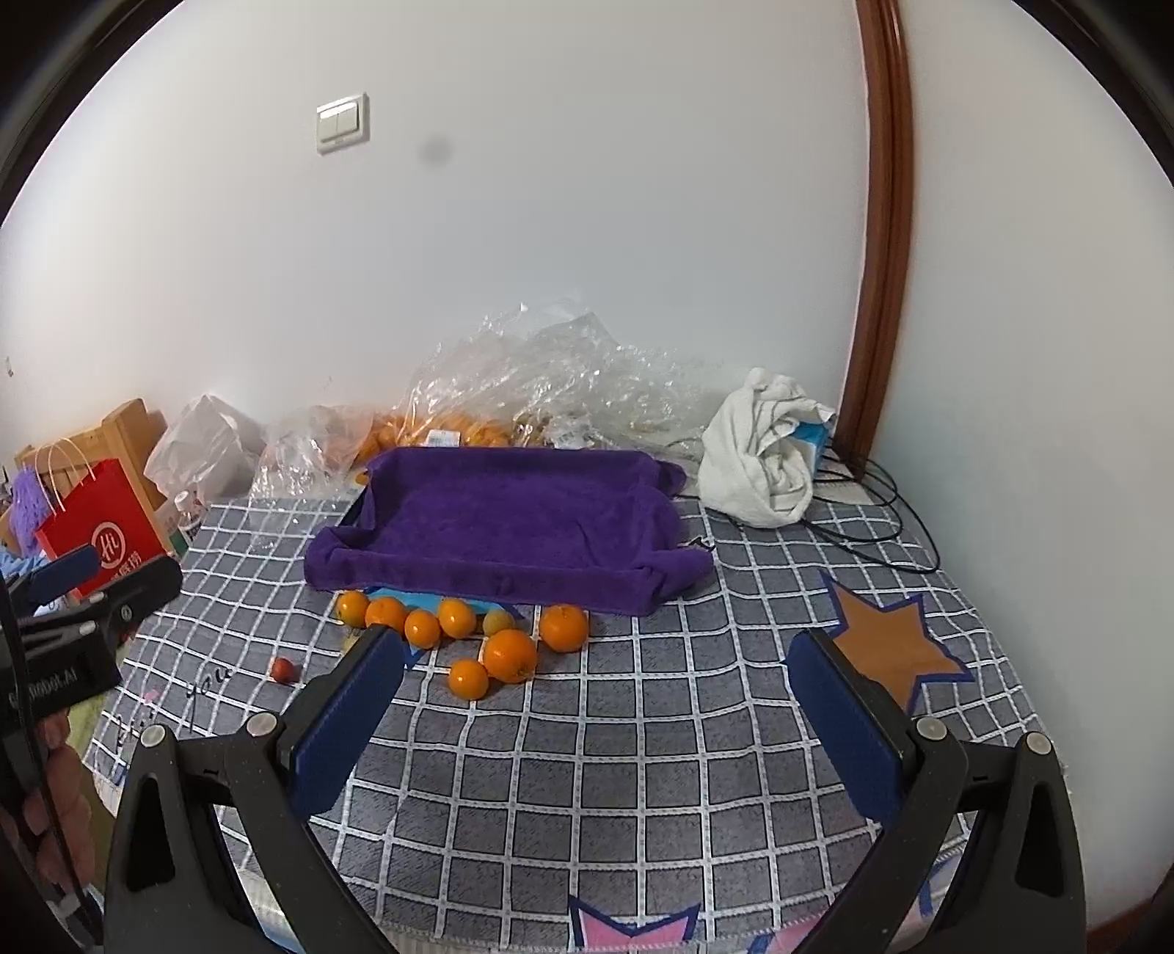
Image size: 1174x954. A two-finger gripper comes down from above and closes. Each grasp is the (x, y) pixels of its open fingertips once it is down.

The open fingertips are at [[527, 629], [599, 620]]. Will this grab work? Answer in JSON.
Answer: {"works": true}

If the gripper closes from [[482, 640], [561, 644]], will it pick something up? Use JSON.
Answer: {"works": false, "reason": "finger_hits_object"}

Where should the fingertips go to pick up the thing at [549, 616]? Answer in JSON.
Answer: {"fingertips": [[533, 630], [598, 636]]}

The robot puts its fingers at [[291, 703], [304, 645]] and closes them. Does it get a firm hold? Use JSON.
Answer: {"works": false, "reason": "slips"}

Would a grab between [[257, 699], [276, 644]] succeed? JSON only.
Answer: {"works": false, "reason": "misses"}

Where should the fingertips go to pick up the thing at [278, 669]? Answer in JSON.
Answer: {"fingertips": [[268, 688], [300, 658]]}

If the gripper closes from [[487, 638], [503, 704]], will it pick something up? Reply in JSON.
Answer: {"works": true}

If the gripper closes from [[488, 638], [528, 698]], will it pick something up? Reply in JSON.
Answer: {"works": true}

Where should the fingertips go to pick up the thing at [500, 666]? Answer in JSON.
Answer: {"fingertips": [[440, 677], [547, 653]]}

